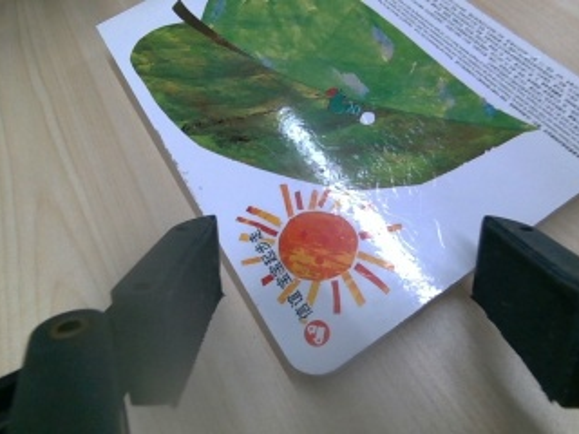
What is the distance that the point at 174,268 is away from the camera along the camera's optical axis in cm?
7.4

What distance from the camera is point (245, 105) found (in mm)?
143

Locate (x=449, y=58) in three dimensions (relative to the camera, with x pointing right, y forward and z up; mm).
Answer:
(57, 136, 56)

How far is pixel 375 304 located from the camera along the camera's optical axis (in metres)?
0.103

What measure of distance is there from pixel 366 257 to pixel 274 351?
0.125ft

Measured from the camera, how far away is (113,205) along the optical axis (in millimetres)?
151

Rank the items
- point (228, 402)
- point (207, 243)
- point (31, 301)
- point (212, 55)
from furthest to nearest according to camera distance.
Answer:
point (212, 55), point (31, 301), point (228, 402), point (207, 243)

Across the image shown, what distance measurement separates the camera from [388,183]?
4.65 inches

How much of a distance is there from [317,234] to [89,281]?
0.081 metres

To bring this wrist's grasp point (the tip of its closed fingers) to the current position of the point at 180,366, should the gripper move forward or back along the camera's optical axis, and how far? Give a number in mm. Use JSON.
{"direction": "back", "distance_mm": 40}

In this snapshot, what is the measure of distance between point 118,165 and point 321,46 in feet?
0.303

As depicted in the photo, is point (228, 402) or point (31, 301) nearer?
point (228, 402)

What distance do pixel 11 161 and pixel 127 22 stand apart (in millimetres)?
79

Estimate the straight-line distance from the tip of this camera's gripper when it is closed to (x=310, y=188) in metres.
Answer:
0.022

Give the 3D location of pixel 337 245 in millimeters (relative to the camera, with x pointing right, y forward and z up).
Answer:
(14, 112, -8)

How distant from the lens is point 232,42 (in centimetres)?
16.0

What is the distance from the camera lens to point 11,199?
0.163 meters

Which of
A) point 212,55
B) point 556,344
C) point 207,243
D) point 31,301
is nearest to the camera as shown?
point 556,344

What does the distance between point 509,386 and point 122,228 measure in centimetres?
13.2

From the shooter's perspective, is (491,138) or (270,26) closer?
(491,138)

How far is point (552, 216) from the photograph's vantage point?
0.115 m

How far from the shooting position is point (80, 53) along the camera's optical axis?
20.2 centimetres

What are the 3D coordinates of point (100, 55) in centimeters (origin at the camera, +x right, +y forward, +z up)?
(-9.2, 19.7, 8.0)

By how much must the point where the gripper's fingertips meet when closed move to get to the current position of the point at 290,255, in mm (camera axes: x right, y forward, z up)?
(-15, 2, -3)

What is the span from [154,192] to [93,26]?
12.2cm

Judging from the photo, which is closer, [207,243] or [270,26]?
[207,243]

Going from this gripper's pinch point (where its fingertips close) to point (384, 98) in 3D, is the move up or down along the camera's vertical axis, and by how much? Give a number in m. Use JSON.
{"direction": "up", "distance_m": 0.049}
